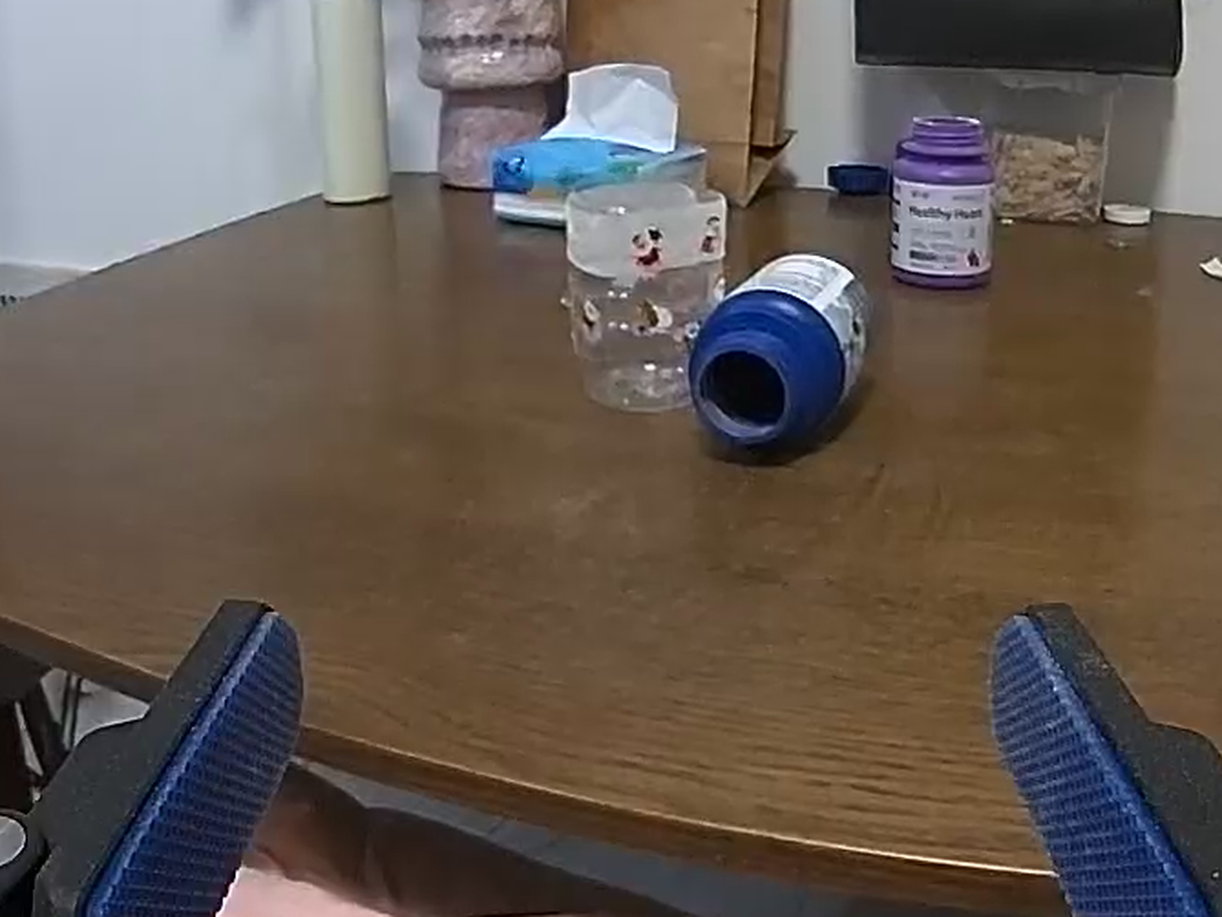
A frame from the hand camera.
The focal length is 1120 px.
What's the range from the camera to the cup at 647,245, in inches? 17.9 in
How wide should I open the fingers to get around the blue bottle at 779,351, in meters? 0.063 m
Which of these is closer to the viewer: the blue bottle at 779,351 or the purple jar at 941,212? the blue bottle
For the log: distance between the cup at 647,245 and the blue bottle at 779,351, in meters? 0.076 m
